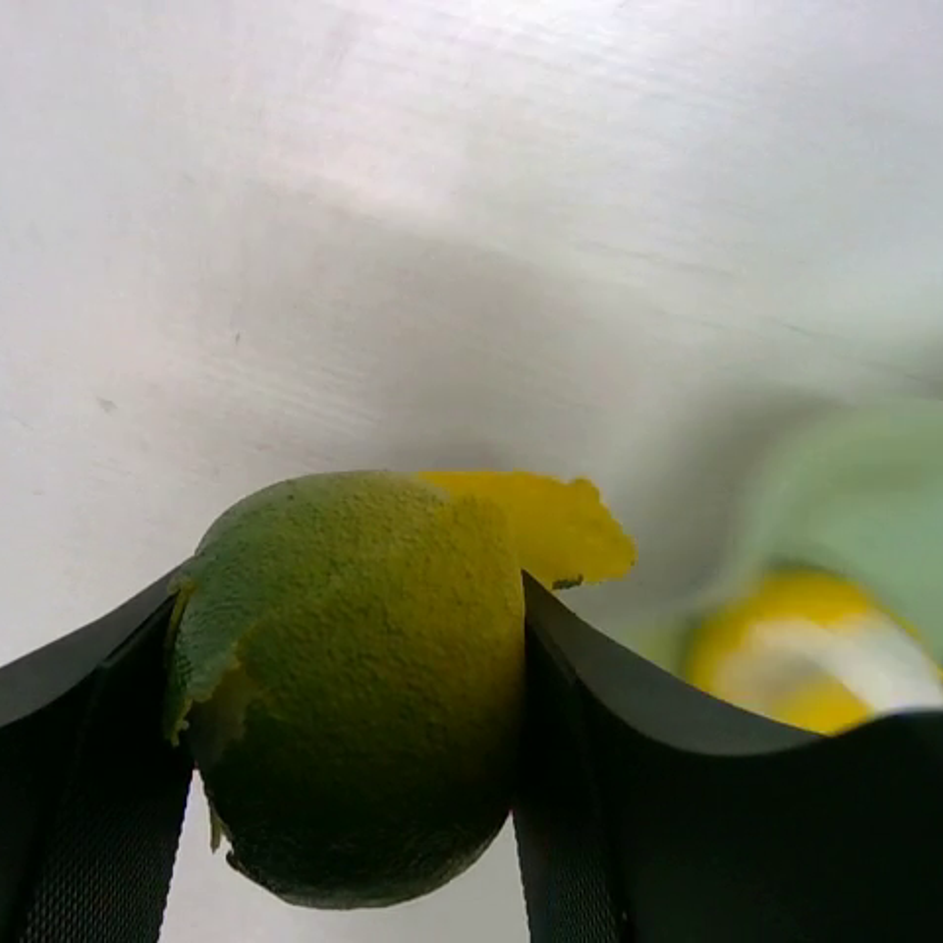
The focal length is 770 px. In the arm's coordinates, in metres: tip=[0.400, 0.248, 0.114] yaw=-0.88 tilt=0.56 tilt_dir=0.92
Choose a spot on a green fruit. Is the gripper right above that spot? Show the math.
Green fruit: pixel (358, 678)
Going straight down, the gripper lands at: (355, 568)
Gap right in the image ≈ 0.010 m
Gap up in the image ≈ 0.012 m (as if seen from straight overhead; perspective puts the point's pixel below the landing spot)
Image right, in the arm's axes = (cos(yaw), sin(yaw)) = (cos(-0.88), sin(-0.88)) = (0.637, -0.771)
Image up, in the arm's axes = (-sin(yaw), cos(yaw)) = (0.771, 0.637)
Move = gap right * image right + gap up * image up = 0.010 * (0.637, -0.771) + 0.012 * (0.771, 0.637) = (0.016, 0.000) m
Target = tip + move = (0.400, 0.248) + (0.016, 0.000) = (0.416, 0.248) m
Length of the move = sqrt(0.016^2 + 0.000^2) = 0.016 m
Lined up (within 0.02 m)? 0.016 < 0.02, so yes
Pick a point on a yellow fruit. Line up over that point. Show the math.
Yellow fruit: pixel (800, 639)
Going straight down, the gripper lands at: (355, 568)
Gap right in the image ≈ 0.114 m
Gap up in the image ≈ -0.046 m
Image right, in the arm's axes = (cos(yaw), sin(yaw)) = (cos(-0.88), sin(-0.88)) = (0.637, -0.771)
Image up, in the arm's axes = (-sin(yaw), cos(yaw)) = (0.771, 0.637)
Move = gap right * image right + gap up * image up = 0.114 * (0.637, -0.771) + (-0.046) * (0.771, 0.637) = (0.037, -0.117) m
Target = tip + move = (0.400, 0.248) + (0.037, -0.117) = (0.437, 0.131) m
Length of the move = sqrt(0.037^2 + (-0.117)^2) = 0.123 m
Lined up to begin with (within 0.02 m)? 0.123 >= 0.02, so no
